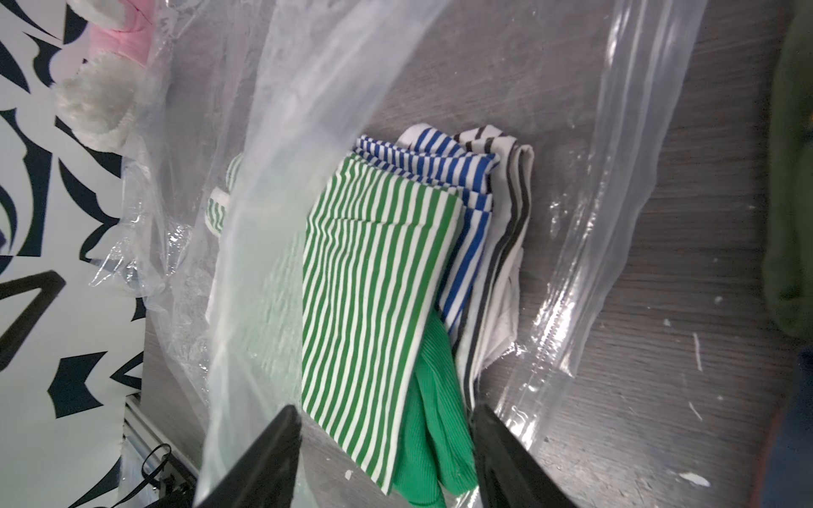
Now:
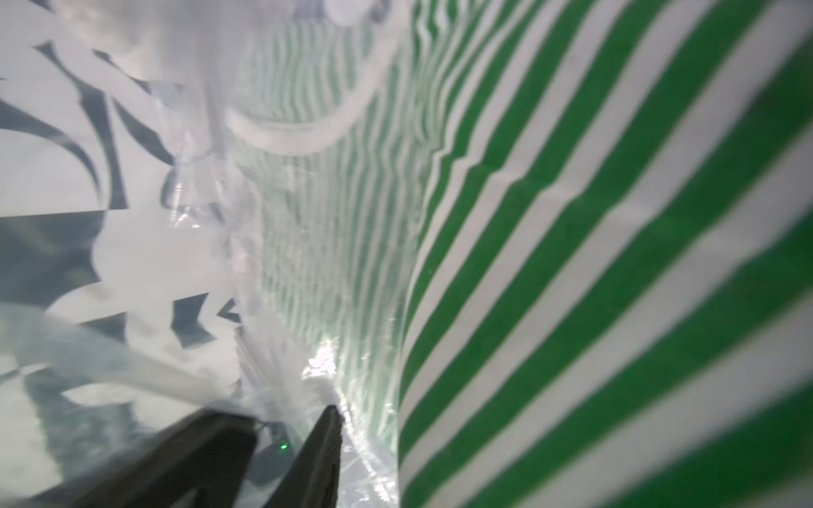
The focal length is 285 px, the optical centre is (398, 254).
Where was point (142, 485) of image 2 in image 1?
moved
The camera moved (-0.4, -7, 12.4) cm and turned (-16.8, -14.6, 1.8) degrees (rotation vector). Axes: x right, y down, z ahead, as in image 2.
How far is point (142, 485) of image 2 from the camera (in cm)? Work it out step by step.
In image 1: it moved, so can't triangulate
Depth ≈ 6.7 cm
